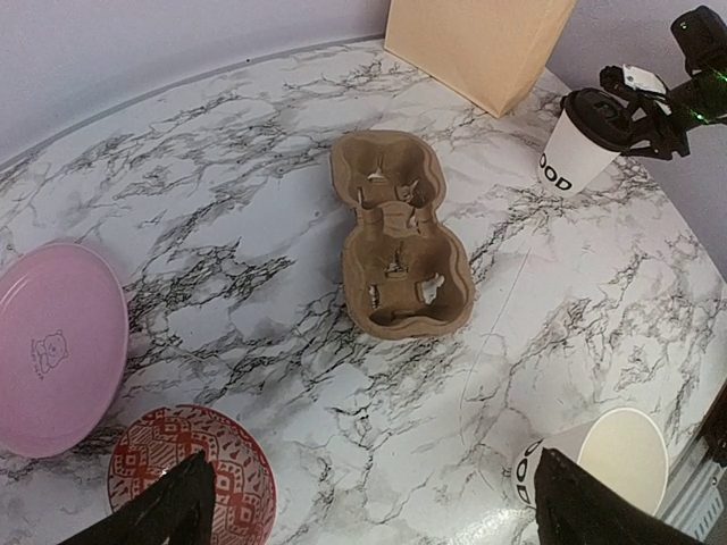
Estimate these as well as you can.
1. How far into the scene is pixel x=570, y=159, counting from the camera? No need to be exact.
About 371 mm.
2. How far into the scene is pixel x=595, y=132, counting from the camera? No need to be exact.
About 323 mm.
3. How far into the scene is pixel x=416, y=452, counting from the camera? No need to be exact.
About 281 mm.
